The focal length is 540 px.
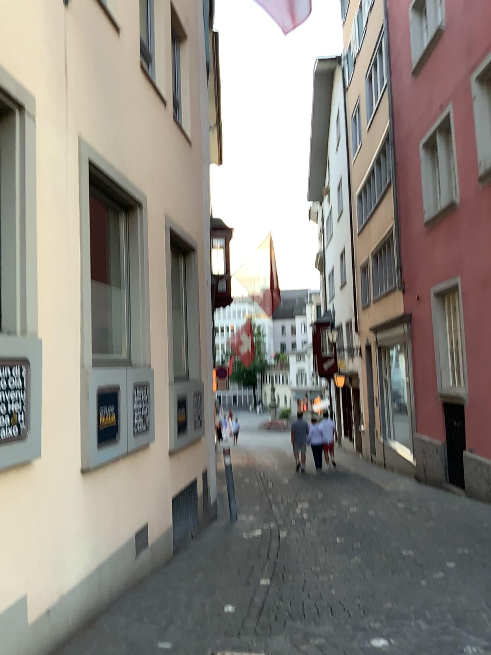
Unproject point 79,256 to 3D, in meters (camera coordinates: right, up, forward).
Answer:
(-1.18, 0.46, 3.86)

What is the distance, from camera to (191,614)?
394 cm

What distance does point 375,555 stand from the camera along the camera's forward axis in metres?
4.87

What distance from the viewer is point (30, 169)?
3.28m

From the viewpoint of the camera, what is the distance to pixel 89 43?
14.2 ft

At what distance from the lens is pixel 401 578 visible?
14.2 ft

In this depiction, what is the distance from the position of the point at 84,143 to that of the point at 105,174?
1.47ft

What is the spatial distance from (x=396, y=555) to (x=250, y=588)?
4.51ft

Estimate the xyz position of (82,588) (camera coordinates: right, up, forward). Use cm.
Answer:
(-113, -186, 376)

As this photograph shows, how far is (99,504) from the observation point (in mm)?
4082

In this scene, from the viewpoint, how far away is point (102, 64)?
15.2 ft

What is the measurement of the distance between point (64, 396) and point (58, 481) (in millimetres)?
539

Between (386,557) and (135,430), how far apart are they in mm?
2492

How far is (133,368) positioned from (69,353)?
1.33 meters

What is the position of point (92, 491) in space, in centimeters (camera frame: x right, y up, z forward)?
(-111, -125, 395)

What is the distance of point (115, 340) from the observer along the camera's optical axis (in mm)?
4758

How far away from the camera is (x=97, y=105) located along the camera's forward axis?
443 cm
